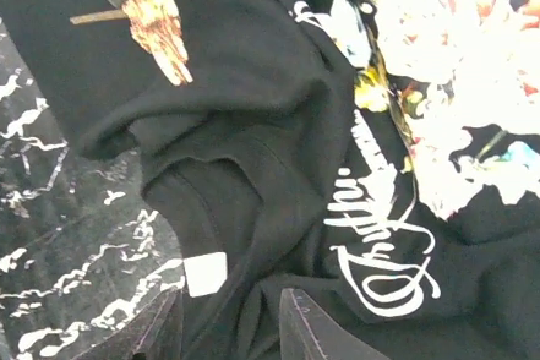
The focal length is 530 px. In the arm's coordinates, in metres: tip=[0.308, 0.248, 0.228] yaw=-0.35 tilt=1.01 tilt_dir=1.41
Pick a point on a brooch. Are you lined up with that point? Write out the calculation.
Brooch: at (156, 15)
Going straight down, the gripper lands at: (319, 293)
Offset right in the picture ≈ -0.005 m
Offset up in the picture ≈ 0.064 m
Picture right, in the arm's axes = (cos(yaw), sin(yaw)) = (cos(-0.35), sin(-0.35)) = (0.939, -0.343)
Picture up, in the arm's axes = (-sin(yaw), cos(yaw)) = (0.343, 0.939)
Move = offset right × picture right + offset up × picture up = -0.005 × (0.939, -0.343) + 0.064 × (0.343, 0.939) = (0.017, 0.062) m
Target = tip + move = (0.308, 0.248) + (0.017, 0.062) = (0.325, 0.310) m
Length of the move = √(0.017² + 0.062²) = 0.064 m
Lined up (within 0.02 m)? 0.064 ≥ 0.02, so no
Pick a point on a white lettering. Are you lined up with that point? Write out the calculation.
White lettering: at (380, 255)
Going straight down, the gripper lands at: (319, 293)
Offset right in the picture ≈ 0.040 m
Offset up in the picture ≈ 0.023 m
Picture right, in the arm's axes = (cos(yaw), sin(yaw)) = (cos(-0.35), sin(-0.35)) = (0.939, -0.343)
Picture up, in the arm's axes = (-sin(yaw), cos(yaw)) = (0.343, 0.939)
Move = offset right × picture right + offset up × picture up = 0.040 × (0.939, -0.343) + 0.023 × (0.343, 0.939) = (0.045, 0.008) m
Target = tip + move = (0.308, 0.248) + (0.045, 0.008) = (0.353, 0.256) m
Length of the move = √(0.045² + 0.008²) = 0.046 m
Lined up (within 0.02 m)? 0.046 ≥ 0.02, so no
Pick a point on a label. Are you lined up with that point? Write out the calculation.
Label: at (205, 276)
Going straight down, the gripper lands at: (319, 293)
Offset right in the picture ≈ -0.076 m
Offset up in the picture ≈ 0.012 m
Picture right, in the arm's axes = (cos(yaw), sin(yaw)) = (cos(-0.35), sin(-0.35)) = (0.939, -0.343)
Picture up, in the arm's axes = (-sin(yaw), cos(yaw)) = (0.343, 0.939)
Move = offset right × picture right + offset up × picture up = -0.076 × (0.939, -0.343) + 0.012 × (0.343, 0.939) = (-0.067, 0.037) m
Target = tip + move = (0.308, 0.248) + (-0.067, 0.037) = (0.241, 0.285) m
Length of the move = √((-0.067)² + 0.037²) = 0.077 m
Lined up (within 0.02 m)? 0.077 ≥ 0.02, so no
